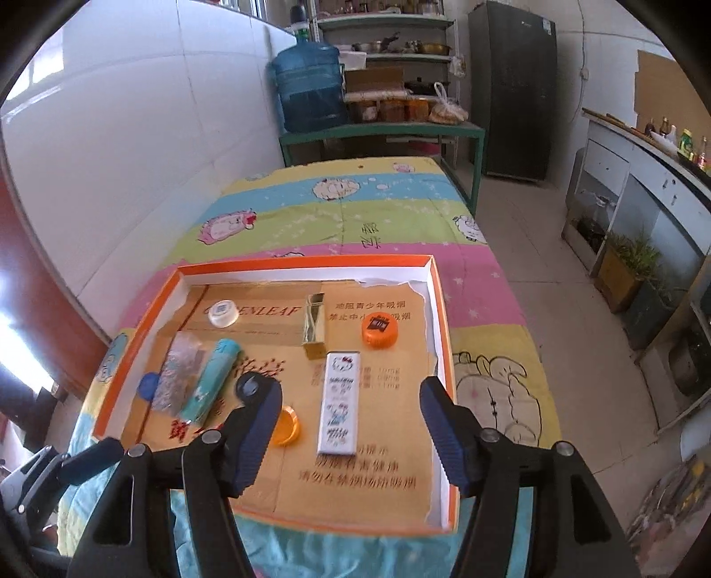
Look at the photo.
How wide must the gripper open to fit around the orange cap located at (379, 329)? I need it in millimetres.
about 29 mm
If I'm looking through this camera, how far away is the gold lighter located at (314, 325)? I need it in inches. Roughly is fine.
about 9 in
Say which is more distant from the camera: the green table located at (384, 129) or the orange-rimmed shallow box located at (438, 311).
the green table
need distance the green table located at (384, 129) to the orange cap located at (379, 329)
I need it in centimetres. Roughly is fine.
about 95 cm
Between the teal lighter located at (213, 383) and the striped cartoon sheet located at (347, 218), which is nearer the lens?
the teal lighter
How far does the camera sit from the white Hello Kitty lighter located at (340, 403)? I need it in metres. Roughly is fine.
about 0.18 m
